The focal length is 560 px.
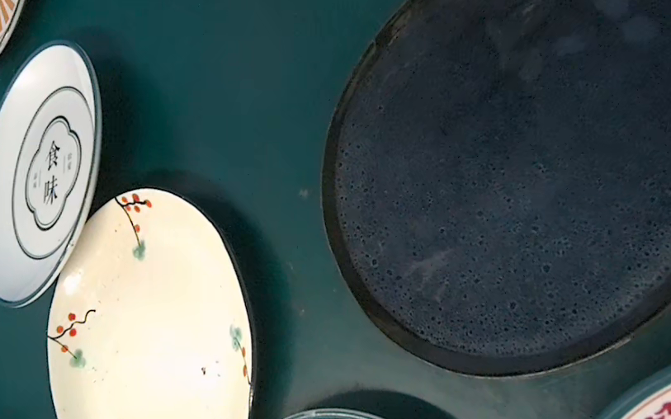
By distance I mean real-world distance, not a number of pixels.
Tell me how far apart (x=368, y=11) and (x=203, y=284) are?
0.587ft

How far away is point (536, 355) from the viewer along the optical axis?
23.4 cm

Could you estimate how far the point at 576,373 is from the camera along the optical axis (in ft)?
0.790

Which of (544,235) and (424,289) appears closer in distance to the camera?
(544,235)

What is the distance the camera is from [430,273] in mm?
266

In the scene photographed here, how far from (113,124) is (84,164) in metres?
0.038

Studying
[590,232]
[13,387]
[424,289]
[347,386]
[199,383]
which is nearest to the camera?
[590,232]

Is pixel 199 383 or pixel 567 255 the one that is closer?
pixel 567 255

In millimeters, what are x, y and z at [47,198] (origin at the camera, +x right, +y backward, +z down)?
(-235, -432, -9)

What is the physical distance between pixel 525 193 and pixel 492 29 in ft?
0.236

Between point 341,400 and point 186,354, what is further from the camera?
point 186,354

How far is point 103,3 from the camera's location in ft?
1.435

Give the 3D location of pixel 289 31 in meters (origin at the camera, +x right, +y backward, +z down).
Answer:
(-0.029, -0.338, -0.100)

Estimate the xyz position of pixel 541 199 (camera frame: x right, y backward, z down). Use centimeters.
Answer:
(8.6, -24.5, -0.4)

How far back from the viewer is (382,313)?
0.894 feet

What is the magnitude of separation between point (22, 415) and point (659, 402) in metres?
0.464

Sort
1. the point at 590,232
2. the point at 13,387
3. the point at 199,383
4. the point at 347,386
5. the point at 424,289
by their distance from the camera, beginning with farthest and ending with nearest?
the point at 13,387 > the point at 199,383 > the point at 347,386 > the point at 424,289 > the point at 590,232

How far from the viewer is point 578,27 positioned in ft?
0.800

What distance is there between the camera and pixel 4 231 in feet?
1.500

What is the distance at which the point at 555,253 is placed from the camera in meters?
0.240

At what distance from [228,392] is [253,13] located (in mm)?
220

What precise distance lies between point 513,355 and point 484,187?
0.069m

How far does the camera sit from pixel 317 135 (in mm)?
319
